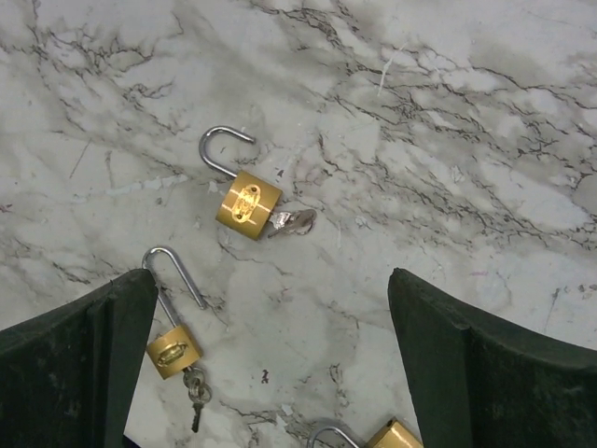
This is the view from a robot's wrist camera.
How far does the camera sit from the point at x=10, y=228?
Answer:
10.9 inches
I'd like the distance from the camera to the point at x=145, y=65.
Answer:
10.8 inches
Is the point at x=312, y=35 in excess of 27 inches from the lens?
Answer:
no
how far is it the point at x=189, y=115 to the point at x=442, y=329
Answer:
9.0 inches
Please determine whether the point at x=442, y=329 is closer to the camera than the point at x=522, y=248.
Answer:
yes
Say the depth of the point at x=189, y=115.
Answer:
10.7 inches
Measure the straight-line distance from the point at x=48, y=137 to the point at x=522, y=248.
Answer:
13.0 inches
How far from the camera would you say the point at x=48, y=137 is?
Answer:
10.9 inches
